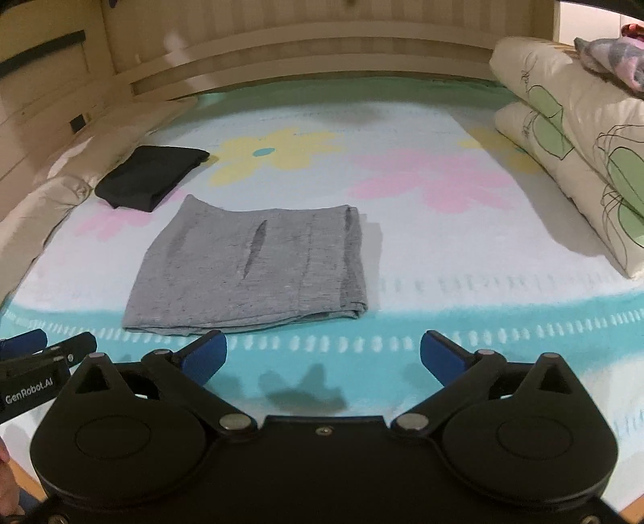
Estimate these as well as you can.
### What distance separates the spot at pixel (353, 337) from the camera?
roughly 301 millimeters

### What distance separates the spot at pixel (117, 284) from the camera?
roughly 372 millimeters

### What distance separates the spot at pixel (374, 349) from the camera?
roughly 291 millimeters

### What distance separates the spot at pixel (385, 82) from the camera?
roughly 1006 millimeters

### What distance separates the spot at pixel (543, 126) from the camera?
roughly 464 millimeters

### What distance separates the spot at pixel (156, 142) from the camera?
roughly 781 millimeters

